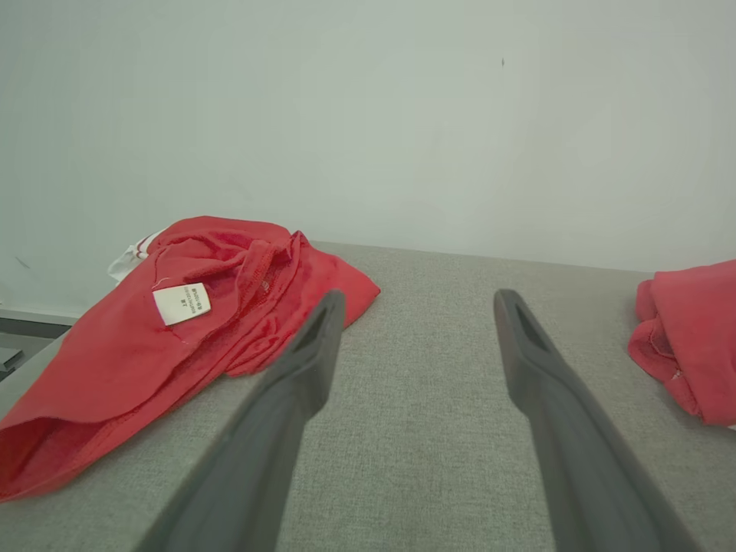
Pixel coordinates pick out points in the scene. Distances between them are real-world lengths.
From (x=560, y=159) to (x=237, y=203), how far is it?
55.1 centimetres

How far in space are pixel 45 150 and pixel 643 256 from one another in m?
1.071

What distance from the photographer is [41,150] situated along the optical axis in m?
0.699

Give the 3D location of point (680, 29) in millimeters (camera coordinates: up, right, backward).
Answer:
(357, 445, -474)

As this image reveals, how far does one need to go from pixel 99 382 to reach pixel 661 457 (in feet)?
1.185

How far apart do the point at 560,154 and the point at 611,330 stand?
36.1 cm

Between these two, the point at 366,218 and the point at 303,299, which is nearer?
the point at 303,299

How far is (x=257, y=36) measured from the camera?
573 millimetres

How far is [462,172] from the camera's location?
603 millimetres

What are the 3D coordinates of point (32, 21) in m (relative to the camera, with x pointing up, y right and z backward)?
(0.393, -0.516, -0.613)

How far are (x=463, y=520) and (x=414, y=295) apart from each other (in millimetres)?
216

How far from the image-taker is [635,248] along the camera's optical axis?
23.84 inches

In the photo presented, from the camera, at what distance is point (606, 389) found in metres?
0.253

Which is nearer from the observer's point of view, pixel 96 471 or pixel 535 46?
pixel 96 471

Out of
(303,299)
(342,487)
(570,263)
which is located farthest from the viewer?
(570,263)

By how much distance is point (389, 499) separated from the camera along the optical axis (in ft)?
0.653

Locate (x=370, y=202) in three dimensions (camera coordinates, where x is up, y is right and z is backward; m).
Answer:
(0.125, 0.007, -0.648)

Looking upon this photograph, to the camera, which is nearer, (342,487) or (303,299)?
(342,487)

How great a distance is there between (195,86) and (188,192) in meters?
0.172

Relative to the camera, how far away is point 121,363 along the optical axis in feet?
0.851

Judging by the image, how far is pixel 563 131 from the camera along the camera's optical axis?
55.4 centimetres

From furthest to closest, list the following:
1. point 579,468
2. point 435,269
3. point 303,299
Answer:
point 435,269, point 303,299, point 579,468

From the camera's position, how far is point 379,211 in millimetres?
651
